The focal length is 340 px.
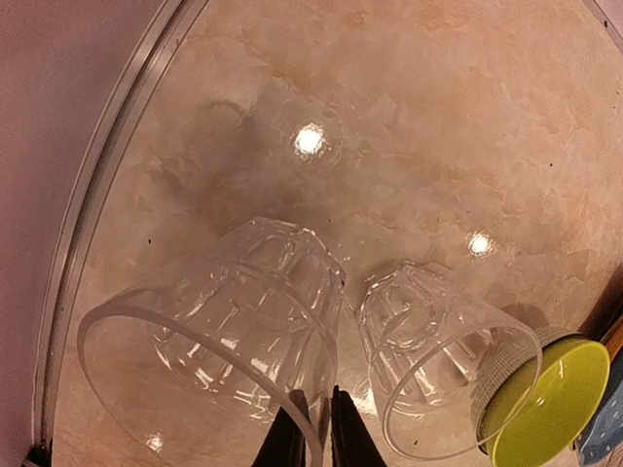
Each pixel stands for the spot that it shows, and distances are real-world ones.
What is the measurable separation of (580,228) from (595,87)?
0.117 meters

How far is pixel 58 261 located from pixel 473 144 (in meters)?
0.288

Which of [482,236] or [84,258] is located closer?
[84,258]

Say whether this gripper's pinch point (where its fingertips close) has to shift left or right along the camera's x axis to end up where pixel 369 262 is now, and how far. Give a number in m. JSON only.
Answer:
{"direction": "right", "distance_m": 0.033}

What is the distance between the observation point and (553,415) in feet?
0.665

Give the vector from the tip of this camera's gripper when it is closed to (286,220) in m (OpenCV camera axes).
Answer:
(-0.016, -0.058, 0.098)

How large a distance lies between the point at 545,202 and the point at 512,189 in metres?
0.036

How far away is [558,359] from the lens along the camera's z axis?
15.7cm

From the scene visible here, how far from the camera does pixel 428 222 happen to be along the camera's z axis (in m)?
0.203

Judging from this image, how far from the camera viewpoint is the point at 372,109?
182 millimetres

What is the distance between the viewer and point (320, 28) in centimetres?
16.7

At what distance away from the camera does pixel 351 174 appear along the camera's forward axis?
0.190 meters

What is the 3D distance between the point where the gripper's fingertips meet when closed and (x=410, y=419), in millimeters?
195

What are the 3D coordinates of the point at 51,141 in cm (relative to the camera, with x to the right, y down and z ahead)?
(-15.1, -5.4, 15.4)

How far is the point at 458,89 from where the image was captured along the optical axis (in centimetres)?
18.4

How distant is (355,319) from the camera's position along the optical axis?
0.213m

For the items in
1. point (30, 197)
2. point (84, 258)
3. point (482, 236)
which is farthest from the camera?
point (482, 236)

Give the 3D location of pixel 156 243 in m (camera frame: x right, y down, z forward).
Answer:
(-0.091, 0.006, 0.186)

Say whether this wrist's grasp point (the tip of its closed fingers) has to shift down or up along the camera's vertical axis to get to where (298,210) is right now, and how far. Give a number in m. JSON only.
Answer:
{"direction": "up", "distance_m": 0.064}

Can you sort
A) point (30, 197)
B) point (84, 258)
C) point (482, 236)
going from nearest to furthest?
point (30, 197), point (84, 258), point (482, 236)

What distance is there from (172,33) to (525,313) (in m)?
0.313

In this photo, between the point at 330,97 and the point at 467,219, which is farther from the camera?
the point at 467,219

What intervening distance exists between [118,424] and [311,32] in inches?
12.28

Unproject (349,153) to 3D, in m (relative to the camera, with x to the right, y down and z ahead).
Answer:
(0.021, -0.045, 0.187)

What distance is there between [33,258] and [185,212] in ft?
0.412

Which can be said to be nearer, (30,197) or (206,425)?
(30,197)

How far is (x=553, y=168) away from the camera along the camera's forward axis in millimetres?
205
